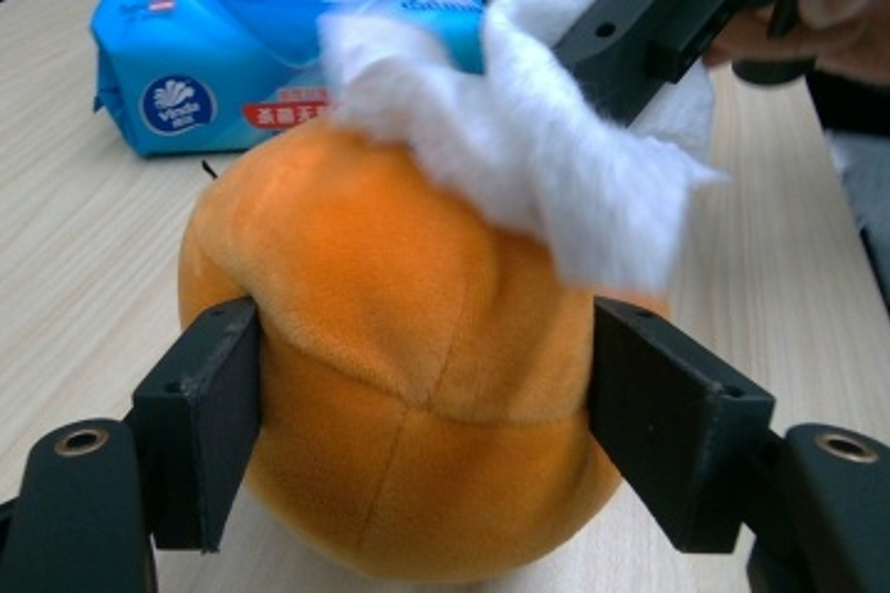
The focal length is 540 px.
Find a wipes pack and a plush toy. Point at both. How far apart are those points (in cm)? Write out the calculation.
Wipes pack: pixel (211, 80), depth ≈ 25.4 cm
Plush toy: pixel (431, 468), depth ≈ 8.1 cm
Offset in the image plane ≈ 15.5 cm
Depth offset = 25.4 - 8.1 = 17.3 cm
Straight-line distance = sqrt(offset in the image plane^2 + depth offset^2) = sqrt(15.5^2 + 17.3^2) = 23.2 cm
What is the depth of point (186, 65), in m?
0.249
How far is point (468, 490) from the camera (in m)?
0.083
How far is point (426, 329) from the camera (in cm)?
7.9
